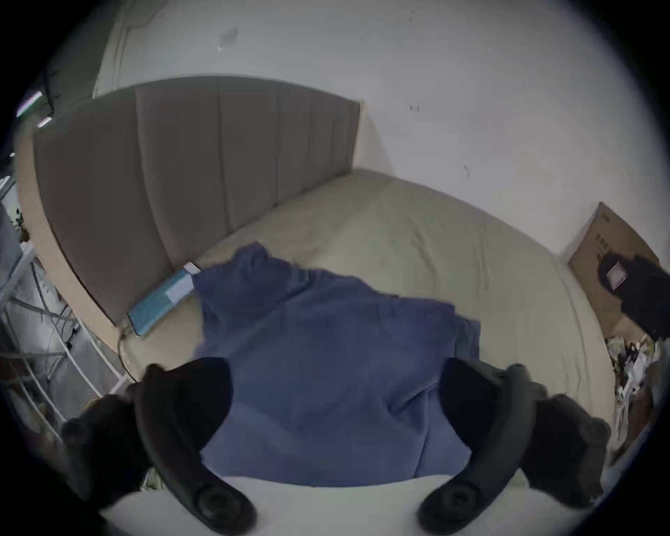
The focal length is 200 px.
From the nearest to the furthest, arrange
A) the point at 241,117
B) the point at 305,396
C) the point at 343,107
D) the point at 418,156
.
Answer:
1. the point at 305,396
2. the point at 241,117
3. the point at 343,107
4. the point at 418,156

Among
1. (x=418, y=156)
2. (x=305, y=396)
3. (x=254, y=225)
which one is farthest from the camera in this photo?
(x=418, y=156)

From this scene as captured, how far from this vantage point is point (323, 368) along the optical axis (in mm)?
226

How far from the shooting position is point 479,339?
0.892ft

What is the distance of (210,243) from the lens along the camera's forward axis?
366 millimetres

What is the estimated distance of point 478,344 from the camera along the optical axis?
263mm

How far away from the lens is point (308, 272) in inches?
13.72

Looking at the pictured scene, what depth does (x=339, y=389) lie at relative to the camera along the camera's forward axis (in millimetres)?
208

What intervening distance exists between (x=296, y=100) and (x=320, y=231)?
36.9 centimetres

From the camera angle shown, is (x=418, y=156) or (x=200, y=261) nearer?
(x=200, y=261)

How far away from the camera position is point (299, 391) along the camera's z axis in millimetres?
200

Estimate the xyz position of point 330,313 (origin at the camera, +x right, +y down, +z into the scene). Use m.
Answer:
(-0.007, 0.066, 0.290)

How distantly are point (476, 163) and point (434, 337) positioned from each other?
94.6 centimetres

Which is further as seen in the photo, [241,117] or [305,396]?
[241,117]

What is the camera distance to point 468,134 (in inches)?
25.88

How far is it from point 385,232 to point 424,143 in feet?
2.22

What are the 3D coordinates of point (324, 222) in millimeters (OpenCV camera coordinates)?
(-29, -121, 501)

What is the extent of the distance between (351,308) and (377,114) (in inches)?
38.94

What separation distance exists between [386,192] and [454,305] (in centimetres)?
56.8

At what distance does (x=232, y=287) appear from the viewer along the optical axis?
297mm

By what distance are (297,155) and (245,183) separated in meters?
0.20

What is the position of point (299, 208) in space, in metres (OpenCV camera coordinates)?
(-0.102, -0.175, 0.552)

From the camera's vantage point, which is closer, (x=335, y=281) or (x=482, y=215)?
(x=335, y=281)
